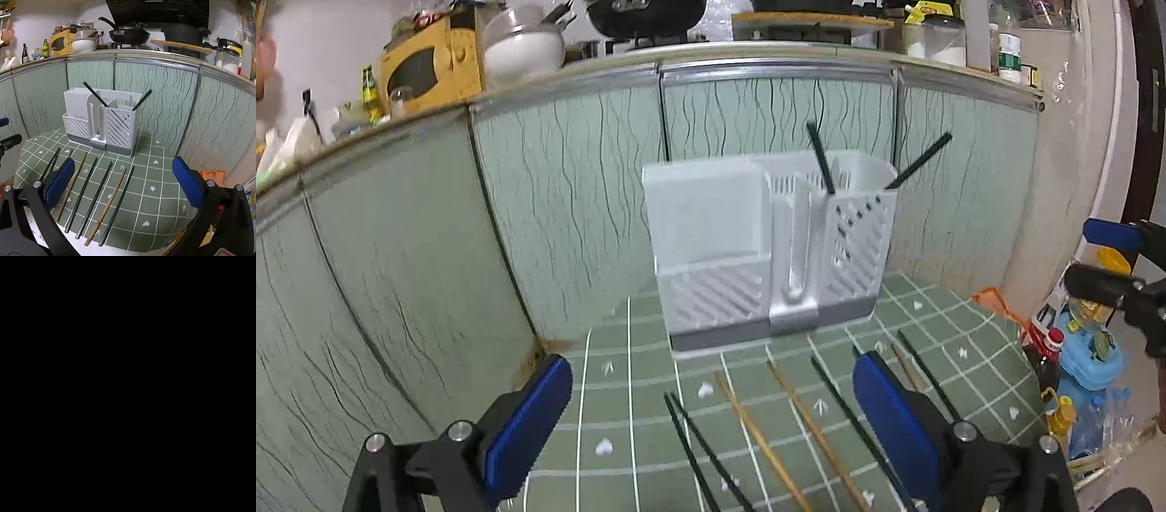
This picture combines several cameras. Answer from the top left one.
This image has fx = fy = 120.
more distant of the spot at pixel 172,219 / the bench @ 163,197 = bench @ 163,197
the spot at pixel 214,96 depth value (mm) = 436
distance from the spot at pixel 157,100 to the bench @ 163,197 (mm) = 467
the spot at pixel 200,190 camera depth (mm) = 63
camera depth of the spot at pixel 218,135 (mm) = 498
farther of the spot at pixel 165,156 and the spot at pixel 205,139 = spot at pixel 205,139
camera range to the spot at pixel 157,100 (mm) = 602
